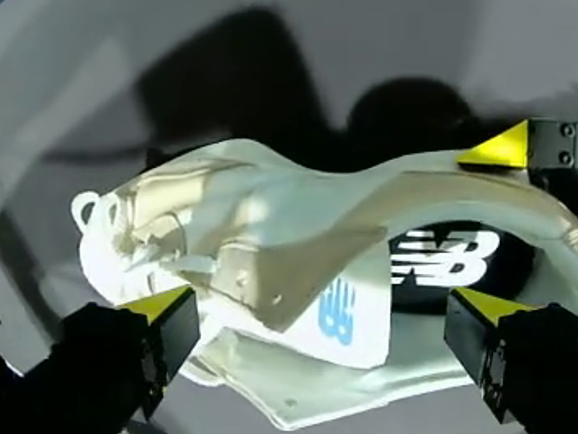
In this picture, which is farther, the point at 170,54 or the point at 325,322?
the point at 170,54

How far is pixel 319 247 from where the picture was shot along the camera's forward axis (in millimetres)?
108

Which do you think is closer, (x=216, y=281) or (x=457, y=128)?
(x=216, y=281)

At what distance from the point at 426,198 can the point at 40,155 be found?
0.337 metres

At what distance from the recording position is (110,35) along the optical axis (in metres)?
0.210

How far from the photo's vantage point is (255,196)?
138 mm

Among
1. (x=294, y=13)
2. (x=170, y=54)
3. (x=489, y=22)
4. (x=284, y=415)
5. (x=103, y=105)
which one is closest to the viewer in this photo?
(x=284, y=415)

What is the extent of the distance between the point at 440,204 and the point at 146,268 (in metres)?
0.122

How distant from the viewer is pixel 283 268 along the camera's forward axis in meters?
0.110

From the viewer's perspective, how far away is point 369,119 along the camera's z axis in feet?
0.586

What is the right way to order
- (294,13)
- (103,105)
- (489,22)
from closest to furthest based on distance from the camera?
(489,22) < (294,13) < (103,105)

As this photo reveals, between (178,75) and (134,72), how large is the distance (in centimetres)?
4.1

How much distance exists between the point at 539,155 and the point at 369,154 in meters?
0.093

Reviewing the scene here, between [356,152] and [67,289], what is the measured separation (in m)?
0.329

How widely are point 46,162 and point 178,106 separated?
174 mm

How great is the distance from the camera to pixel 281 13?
0.173m

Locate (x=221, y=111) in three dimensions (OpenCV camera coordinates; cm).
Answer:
(-4.3, -6.3, 20.2)

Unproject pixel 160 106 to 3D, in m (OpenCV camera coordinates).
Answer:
(-0.088, -0.071, 0.214)

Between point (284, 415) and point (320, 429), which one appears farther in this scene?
point (320, 429)

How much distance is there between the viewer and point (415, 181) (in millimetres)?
113

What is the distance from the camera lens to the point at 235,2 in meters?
0.178

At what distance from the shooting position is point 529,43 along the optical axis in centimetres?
13.7

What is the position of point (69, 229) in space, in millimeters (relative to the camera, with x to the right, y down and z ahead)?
(-209, 19, 281)
